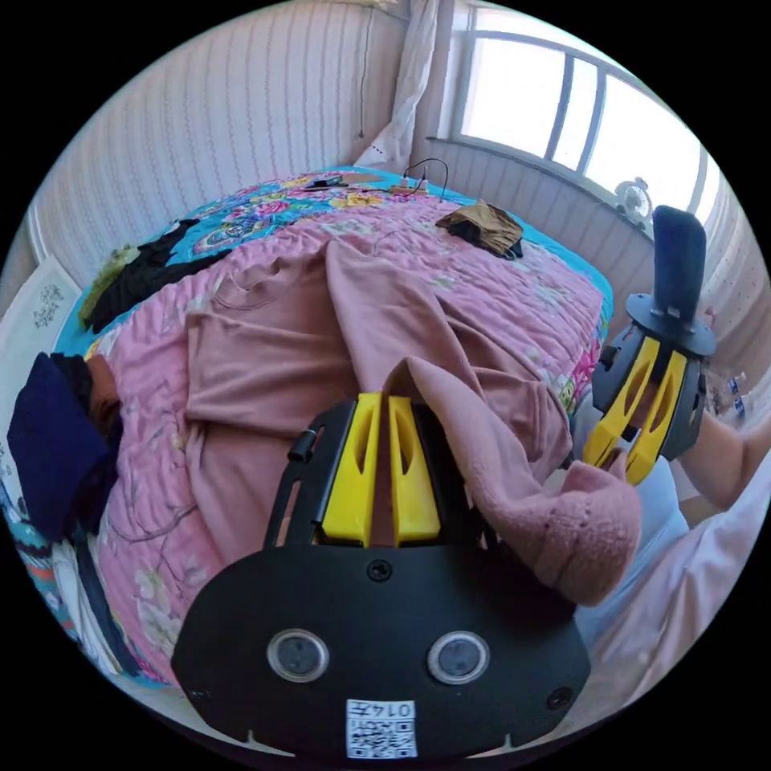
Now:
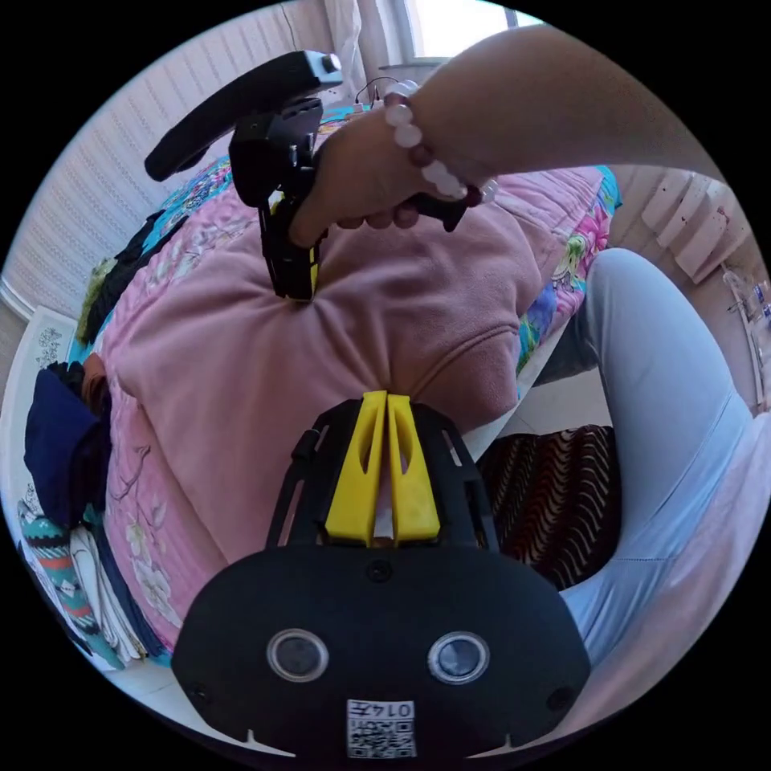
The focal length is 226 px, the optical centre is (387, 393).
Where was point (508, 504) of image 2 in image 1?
hidden
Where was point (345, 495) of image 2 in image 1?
moved
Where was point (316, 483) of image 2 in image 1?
on the gripper
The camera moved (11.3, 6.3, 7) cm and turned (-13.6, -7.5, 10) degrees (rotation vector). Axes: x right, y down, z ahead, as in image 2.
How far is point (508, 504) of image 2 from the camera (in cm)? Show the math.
Same point in image 1: hidden, so can't triangulate
Estimated depth: about 35.8 cm
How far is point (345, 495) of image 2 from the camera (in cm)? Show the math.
Same point in image 1: it moved, so can't triangulate
Estimated depth: about 7.0 cm
